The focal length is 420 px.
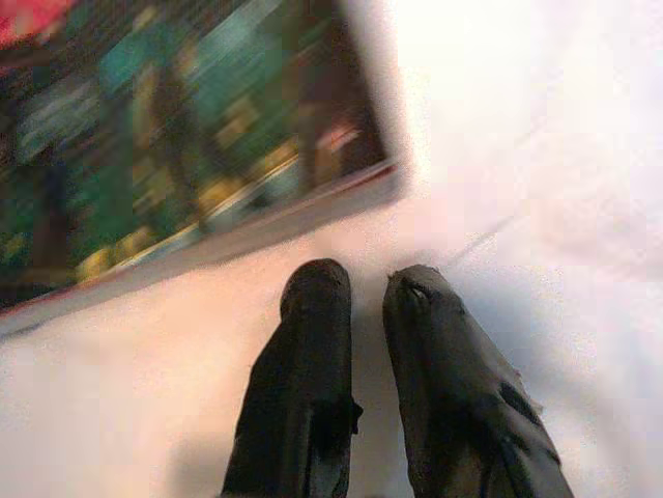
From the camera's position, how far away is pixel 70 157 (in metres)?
0.134

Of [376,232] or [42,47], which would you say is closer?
[376,232]

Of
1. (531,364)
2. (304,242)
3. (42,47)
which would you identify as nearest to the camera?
(531,364)

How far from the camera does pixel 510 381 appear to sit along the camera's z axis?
2.53 inches

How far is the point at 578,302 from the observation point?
0.096 m

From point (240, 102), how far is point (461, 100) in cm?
6.1

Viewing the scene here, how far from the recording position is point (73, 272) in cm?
12.2

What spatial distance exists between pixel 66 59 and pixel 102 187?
0.168 ft

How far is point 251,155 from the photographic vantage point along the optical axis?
115 millimetres

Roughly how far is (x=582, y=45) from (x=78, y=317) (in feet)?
0.555

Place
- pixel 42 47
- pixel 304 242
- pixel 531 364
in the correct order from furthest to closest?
1. pixel 42 47
2. pixel 304 242
3. pixel 531 364

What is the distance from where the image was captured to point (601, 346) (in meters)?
0.093

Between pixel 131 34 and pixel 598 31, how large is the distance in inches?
5.47

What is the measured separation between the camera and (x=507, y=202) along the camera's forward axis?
104mm

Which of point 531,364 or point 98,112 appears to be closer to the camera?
point 531,364

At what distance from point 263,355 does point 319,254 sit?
0.045 meters

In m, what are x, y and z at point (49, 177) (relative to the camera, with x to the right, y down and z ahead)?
(-0.092, -0.023, 0.134)

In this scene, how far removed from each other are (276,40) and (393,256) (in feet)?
0.231

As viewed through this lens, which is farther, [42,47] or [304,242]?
[42,47]

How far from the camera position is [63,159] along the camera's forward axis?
0.135 m

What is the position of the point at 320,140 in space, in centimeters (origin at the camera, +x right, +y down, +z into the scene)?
(-0.4, -2.8, 10.9)

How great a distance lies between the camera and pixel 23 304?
123mm

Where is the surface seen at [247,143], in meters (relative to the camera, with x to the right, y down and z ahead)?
(-0.024, -0.029, 0.116)
